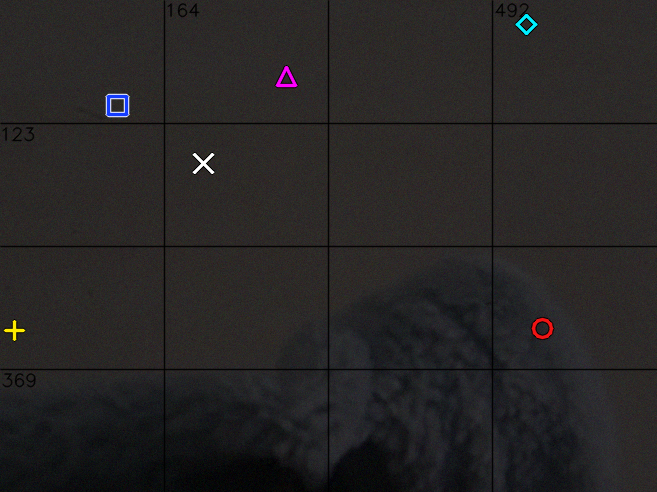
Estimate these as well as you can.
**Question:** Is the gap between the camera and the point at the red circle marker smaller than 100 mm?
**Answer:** no

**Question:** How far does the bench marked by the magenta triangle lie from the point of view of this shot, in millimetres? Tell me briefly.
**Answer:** Depth: 567 mm.

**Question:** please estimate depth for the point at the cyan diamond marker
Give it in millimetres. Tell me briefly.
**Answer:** Approximately 610 mm.

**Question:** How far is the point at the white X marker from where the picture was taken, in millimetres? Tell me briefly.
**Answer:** 524 mm, roughly.

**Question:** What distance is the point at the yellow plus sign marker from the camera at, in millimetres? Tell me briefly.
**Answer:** Estimated at 457 mm.

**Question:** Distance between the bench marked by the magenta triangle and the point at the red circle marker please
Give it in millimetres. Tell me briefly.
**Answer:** About 454 mm.

